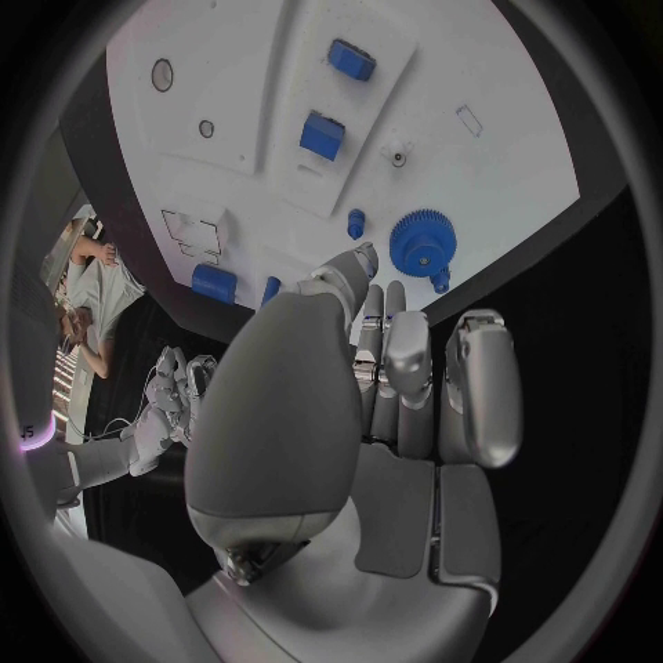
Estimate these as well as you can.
estimated 3D distance, the blue gear at pixel (x=423, y=245) to the spot at pixel (x=282, y=171) (inches): 4.5
depth reading for the blue gear at pixel (x=423, y=245) (inches): 5.2
camera-to-spot at pixel (x=397, y=224) distance (inches): 5.5
